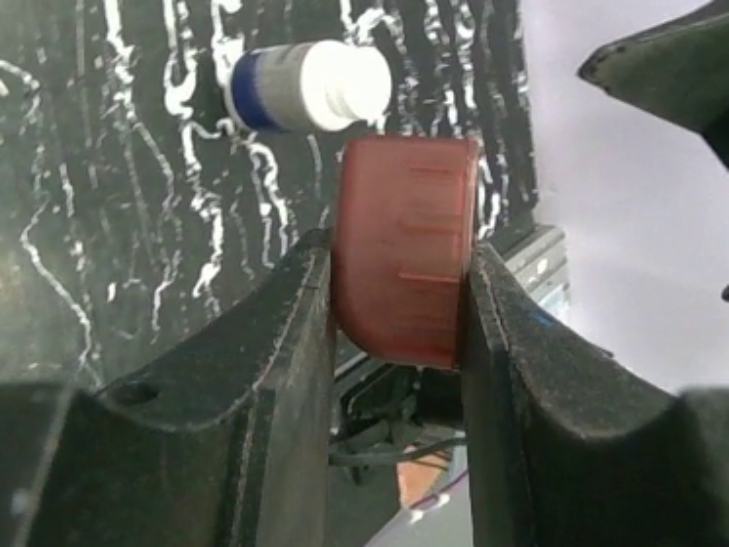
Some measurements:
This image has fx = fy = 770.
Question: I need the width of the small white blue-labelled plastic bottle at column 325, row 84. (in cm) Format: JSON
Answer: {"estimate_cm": 4.8}

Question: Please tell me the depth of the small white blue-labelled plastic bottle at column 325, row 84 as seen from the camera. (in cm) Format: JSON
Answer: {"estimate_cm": 41.0}

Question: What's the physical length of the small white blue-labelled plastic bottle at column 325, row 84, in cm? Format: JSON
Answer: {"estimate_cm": 9.8}

